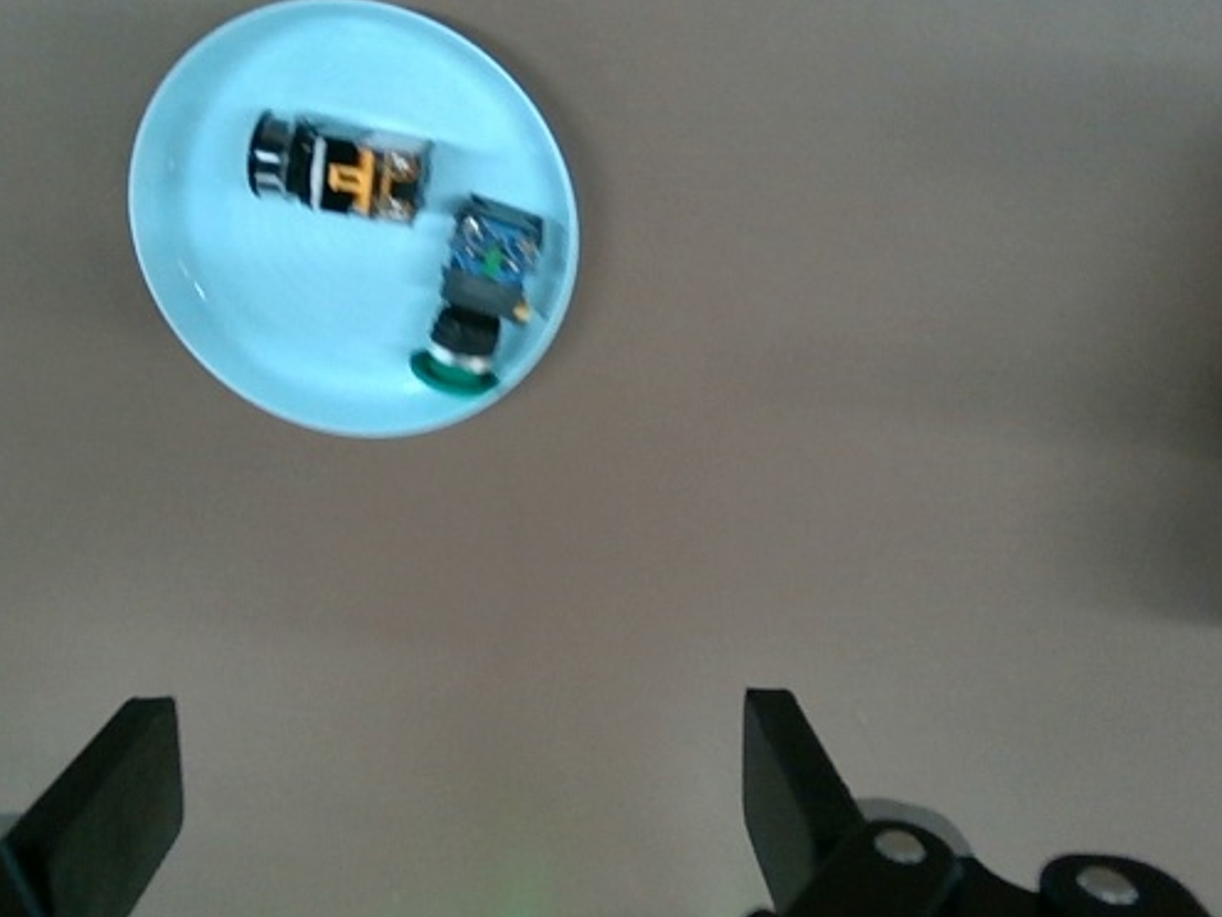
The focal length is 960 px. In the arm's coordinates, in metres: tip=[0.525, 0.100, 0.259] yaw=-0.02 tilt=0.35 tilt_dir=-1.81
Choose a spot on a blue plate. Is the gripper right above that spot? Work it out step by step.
Blue plate: pixel (225, 304)
Where the gripper would land: (548, 243)
Offset right in the picture ≈ -0.144 m
Offset up in the picture ≈ -0.030 m
Picture right, in the arm's axes = (cos(yaw), sin(yaw)) = (cos(-0.02), sin(-0.02)) = (1.000, -0.020)
Picture up, in the arm's axes = (-sin(yaw), cos(yaw)) = (0.020, 1.000)
Move = offset right × picture right + offset up × picture up = -0.144 × (1.000, -0.020) + (-0.030) × (0.020, 1.000) = (-0.145, -0.027) m
Target = tip + move = (0.525, 0.100) + (-0.145, -0.027) = (0.380, 0.073) m
Length of the move = √((-0.145)² + (-0.027)²) = 0.147 m
Lined up (within 0.02 m)? 0.147 ≥ 0.02, so no
